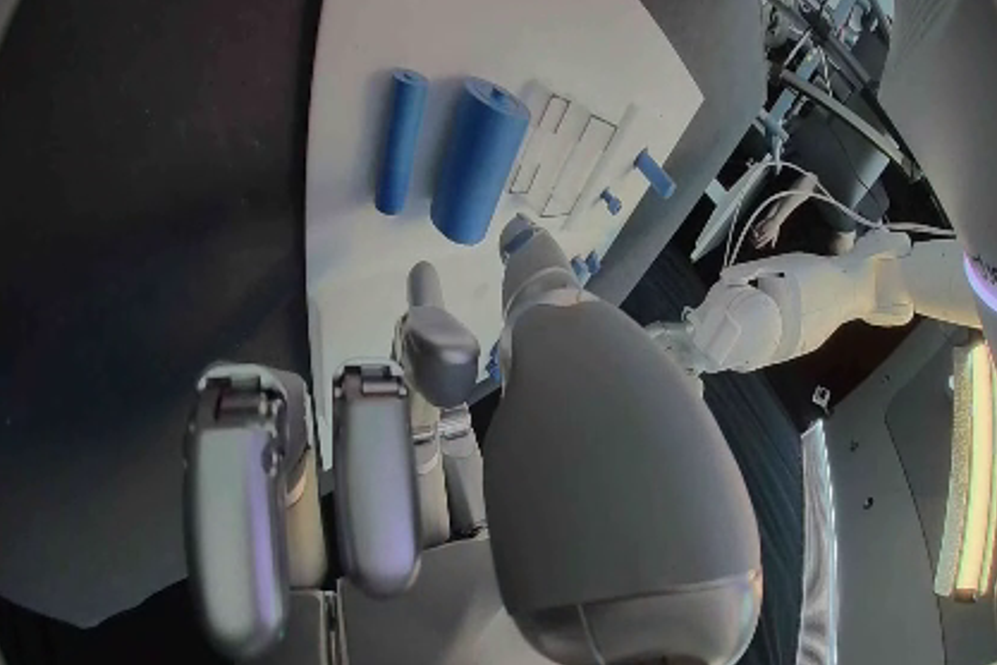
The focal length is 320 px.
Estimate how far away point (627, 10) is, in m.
0.145
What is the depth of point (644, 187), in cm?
34.3
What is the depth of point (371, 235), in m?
0.155
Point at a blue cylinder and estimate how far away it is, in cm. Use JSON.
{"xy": [491, 123], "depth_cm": 11.9}
